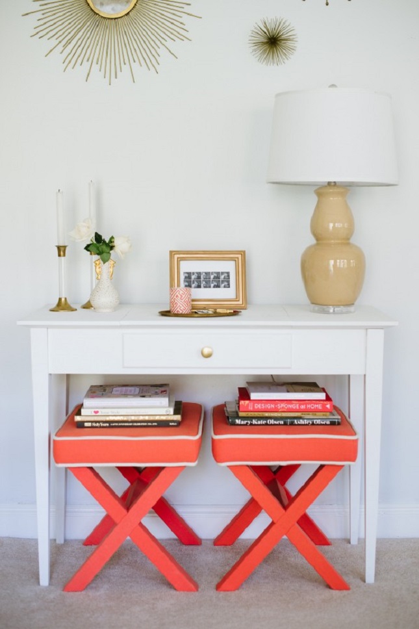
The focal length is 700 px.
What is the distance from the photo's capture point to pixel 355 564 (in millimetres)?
2283

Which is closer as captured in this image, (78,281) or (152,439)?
(152,439)

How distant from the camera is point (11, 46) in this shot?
2.34 metres

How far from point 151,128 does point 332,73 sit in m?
0.63

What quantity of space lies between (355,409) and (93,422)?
0.90m

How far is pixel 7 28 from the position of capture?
2.33m

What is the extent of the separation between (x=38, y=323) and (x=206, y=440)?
0.80 m

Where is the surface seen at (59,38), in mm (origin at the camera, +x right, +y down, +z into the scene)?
(-503, -925, 2346)

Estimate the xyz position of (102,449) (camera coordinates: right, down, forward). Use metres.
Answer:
(-0.31, 0.39, 2.02)

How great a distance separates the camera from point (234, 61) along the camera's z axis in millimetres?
2344

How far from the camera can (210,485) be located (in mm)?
2508

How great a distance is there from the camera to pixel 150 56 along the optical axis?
7.71 feet

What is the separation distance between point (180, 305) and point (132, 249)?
1.22 feet

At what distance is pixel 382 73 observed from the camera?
7.68 ft

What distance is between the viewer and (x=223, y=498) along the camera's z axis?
2.51 meters

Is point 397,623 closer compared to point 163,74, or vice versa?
point 397,623

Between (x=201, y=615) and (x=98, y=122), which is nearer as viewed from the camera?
(x=201, y=615)

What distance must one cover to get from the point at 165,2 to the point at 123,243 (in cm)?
84

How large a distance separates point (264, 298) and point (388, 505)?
0.87 meters

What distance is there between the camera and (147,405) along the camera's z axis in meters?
2.09

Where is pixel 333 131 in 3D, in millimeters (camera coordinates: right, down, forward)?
(356, -524, 2006)
